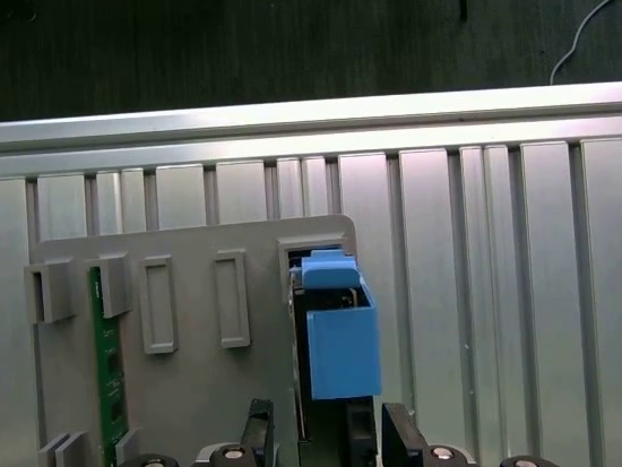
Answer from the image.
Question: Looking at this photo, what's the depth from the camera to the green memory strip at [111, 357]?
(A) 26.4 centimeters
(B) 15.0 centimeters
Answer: (A)

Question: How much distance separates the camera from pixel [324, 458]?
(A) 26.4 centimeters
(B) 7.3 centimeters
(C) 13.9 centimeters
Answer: (C)

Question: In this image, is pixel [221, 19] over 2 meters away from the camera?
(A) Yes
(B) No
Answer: (B)

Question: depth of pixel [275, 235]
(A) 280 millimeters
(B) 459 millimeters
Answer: (A)

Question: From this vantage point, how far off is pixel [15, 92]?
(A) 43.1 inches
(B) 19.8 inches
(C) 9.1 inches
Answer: (A)

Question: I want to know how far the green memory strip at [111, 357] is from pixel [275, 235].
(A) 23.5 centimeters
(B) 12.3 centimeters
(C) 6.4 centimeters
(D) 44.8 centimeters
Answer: (B)

